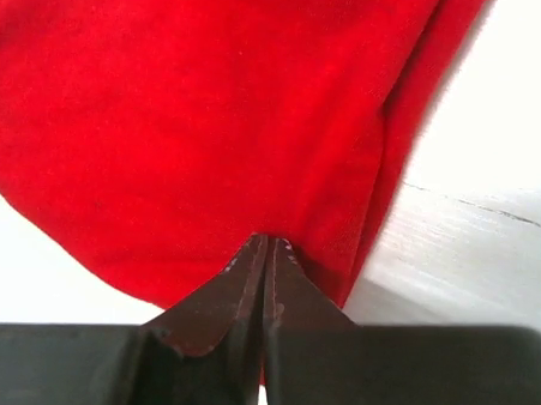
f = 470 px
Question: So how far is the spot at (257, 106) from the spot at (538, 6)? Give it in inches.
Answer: 3.1 in.

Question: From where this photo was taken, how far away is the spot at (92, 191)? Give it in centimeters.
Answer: 19.2 cm.

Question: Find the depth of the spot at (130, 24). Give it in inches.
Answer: 6.5 in.

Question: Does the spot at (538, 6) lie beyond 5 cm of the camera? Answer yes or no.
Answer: Yes.

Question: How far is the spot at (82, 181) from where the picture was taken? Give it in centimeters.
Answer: 19.4 cm.

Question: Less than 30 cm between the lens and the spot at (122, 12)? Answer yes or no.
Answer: Yes.

